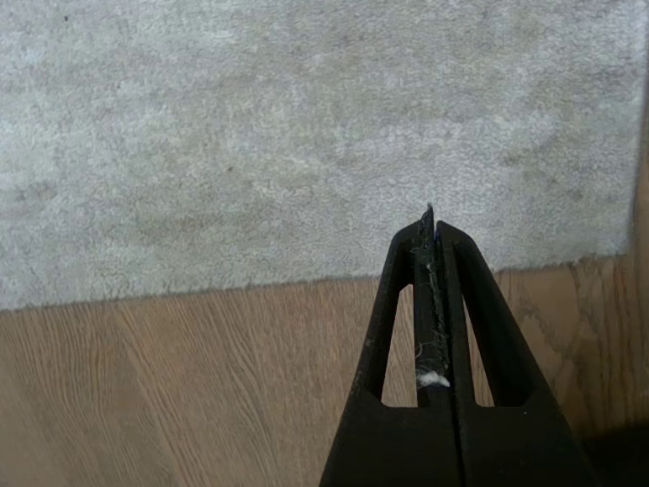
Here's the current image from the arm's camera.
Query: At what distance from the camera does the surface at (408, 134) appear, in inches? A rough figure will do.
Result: 17 inches.
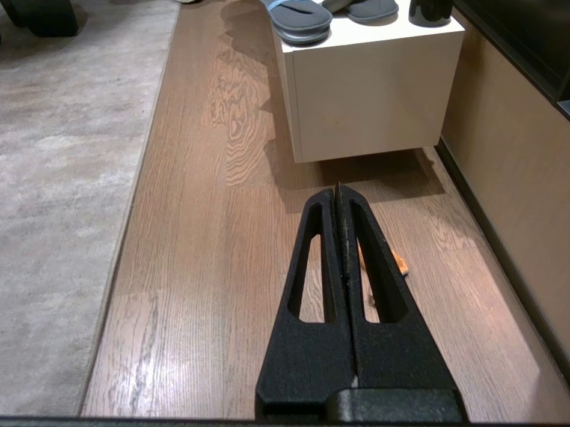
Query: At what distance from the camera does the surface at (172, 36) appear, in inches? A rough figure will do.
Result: 71 inches.
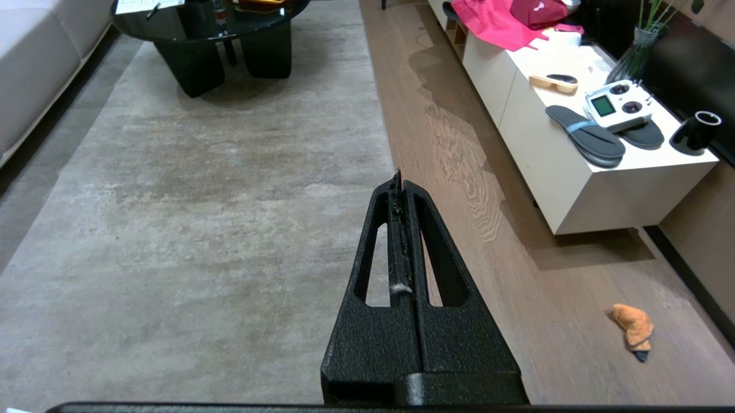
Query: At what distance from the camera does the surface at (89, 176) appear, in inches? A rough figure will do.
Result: 61 inches.
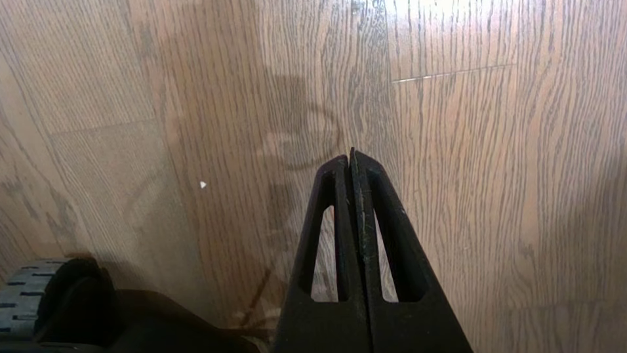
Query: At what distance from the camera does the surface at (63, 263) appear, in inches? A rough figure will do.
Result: 18 inches.
